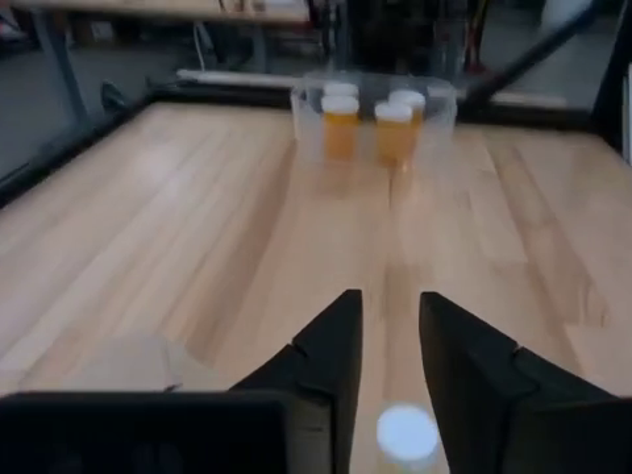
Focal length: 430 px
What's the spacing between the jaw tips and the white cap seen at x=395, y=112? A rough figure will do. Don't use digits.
forty-three centimetres
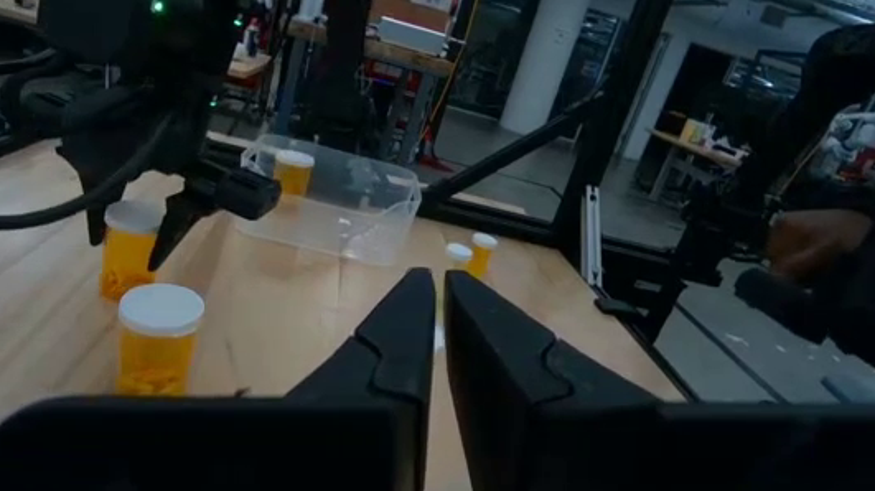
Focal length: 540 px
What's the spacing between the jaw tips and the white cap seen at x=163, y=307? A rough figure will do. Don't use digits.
twenty-three centimetres
